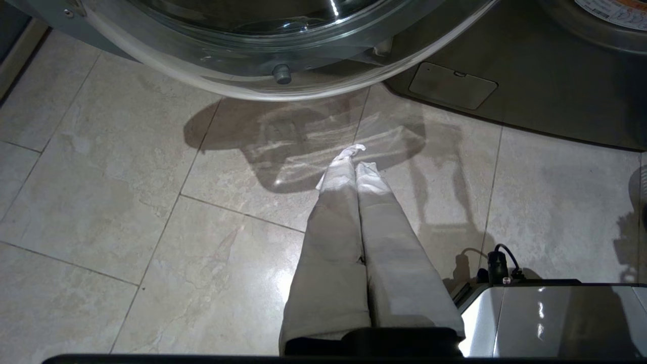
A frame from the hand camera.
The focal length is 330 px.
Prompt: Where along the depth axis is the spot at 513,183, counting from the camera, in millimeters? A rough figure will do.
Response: 769

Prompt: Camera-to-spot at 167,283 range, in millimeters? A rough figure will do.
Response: 694

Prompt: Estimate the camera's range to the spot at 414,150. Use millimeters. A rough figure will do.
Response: 788

